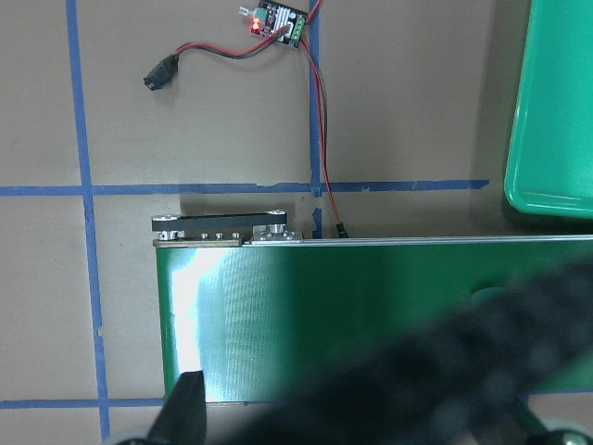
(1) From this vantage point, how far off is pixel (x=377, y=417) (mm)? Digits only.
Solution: 179
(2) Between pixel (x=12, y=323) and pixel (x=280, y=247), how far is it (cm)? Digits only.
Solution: 31.7
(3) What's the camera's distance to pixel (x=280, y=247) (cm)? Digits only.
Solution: 39.1
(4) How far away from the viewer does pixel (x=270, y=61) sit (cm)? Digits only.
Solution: 43.5
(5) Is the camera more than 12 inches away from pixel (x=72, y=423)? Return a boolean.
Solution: True
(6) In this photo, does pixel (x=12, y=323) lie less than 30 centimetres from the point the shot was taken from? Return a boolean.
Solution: False
